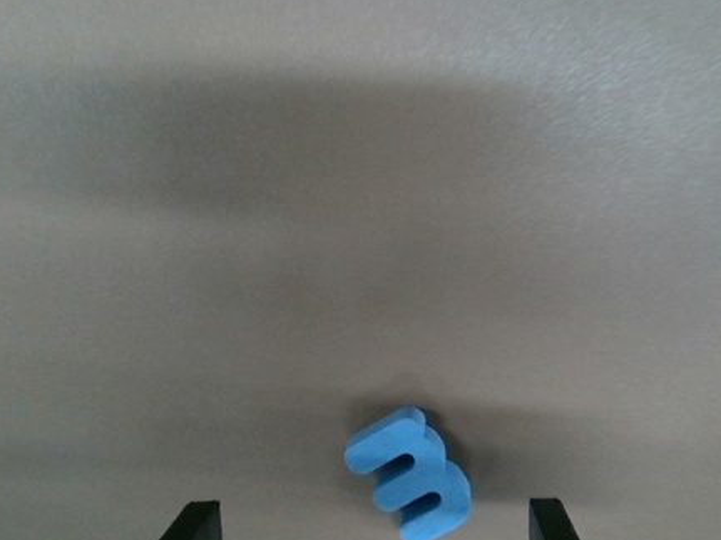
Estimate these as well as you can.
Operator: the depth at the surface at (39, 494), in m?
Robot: It's about 0.20 m away.
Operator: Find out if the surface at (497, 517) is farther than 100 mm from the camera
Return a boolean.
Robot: True
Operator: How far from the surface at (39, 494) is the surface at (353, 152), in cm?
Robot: Estimated: 14 cm.
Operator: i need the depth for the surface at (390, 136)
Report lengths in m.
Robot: Its depth is about 0.16 m.
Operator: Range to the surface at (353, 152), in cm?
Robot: 16 cm or so.
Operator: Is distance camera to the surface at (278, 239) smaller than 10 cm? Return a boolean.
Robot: False
